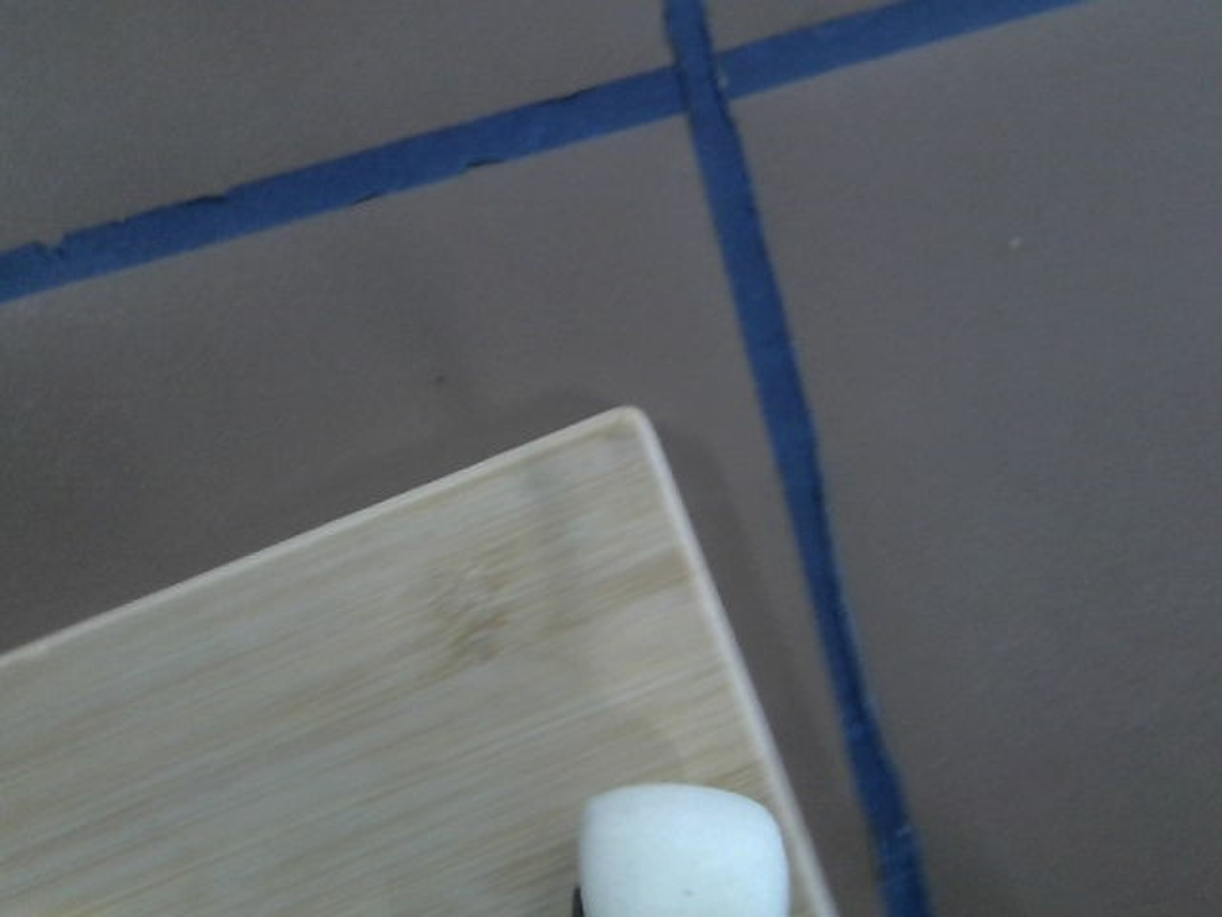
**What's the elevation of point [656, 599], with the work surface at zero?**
16 mm

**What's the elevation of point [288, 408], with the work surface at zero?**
0 mm

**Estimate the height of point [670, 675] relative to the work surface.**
16 mm

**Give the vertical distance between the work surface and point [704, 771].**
16 mm

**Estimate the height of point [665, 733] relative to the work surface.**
16 mm

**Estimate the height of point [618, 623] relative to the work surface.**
15 mm

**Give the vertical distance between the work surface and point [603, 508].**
15 mm

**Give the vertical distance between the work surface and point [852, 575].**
0 mm

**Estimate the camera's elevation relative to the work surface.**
182 mm

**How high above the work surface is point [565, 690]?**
15 mm

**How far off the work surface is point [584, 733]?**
15 mm

